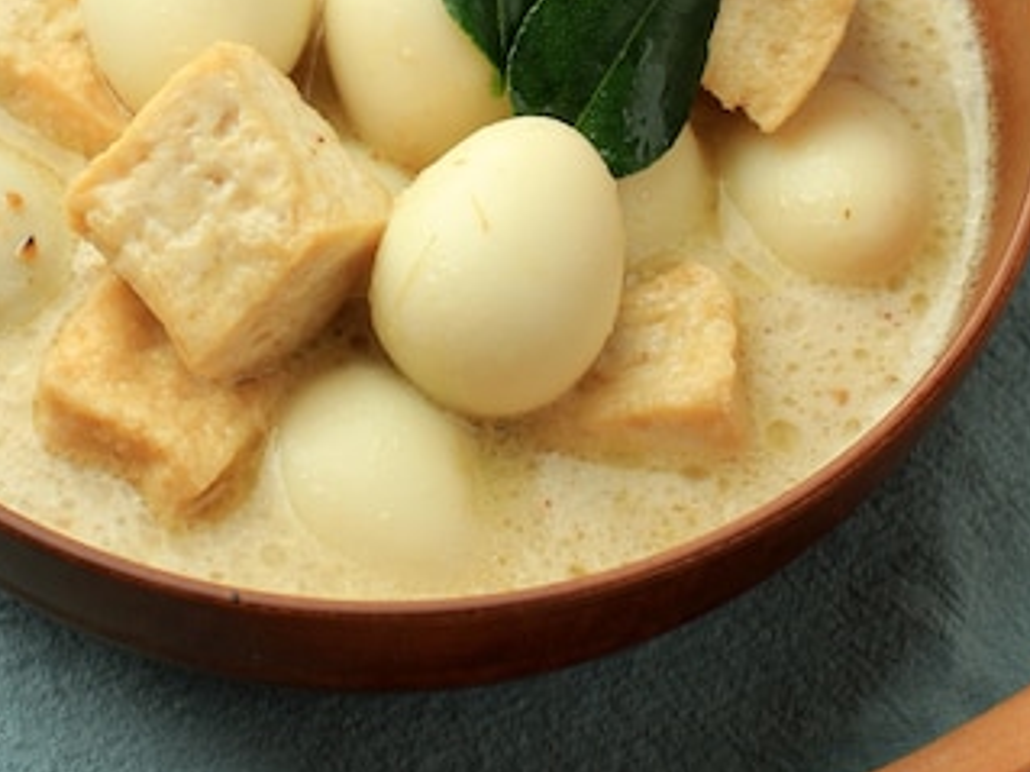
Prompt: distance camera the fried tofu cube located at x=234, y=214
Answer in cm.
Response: 46.9 cm

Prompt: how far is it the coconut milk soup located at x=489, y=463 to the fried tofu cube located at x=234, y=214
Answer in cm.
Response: 4.4 cm

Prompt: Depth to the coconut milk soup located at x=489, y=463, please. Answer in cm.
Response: 48.2 cm

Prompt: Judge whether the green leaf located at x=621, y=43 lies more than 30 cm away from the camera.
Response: yep

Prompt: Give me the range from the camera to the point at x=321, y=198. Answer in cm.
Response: 47.0 cm

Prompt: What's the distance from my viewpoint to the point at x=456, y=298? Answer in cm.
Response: 46.7 cm

